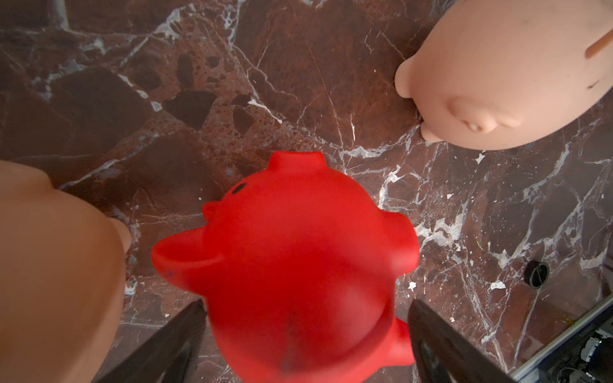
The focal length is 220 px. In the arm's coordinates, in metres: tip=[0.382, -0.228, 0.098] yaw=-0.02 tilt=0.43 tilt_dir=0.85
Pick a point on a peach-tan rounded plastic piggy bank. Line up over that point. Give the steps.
Peach-tan rounded plastic piggy bank: at (62, 245)
Going straight down, the gripper lands at: (305, 311)
Offset right in the picture ≈ -0.096 m
Offset up in the picture ≈ 0.031 m
Picture right, in the arm's axes = (cos(yaw), sin(yaw)) = (cos(-0.02), sin(-0.02)) = (1.000, -0.020)
Picture up, in the arm's axes = (-sin(yaw), cos(yaw)) = (0.020, 1.000)
Move = offset right × picture right + offset up × picture up = -0.096 × (1.000, -0.020) + 0.031 × (0.020, 1.000) = (-0.095, 0.033) m
New position = tip + move = (0.382, -0.228) + (-0.095, 0.033) = (0.287, -0.195) m
Length of the move = √((-0.095)² + 0.033²) = 0.101 m
Lined up before the move (within 0.02 m)? 0.101 ≥ 0.02, so no
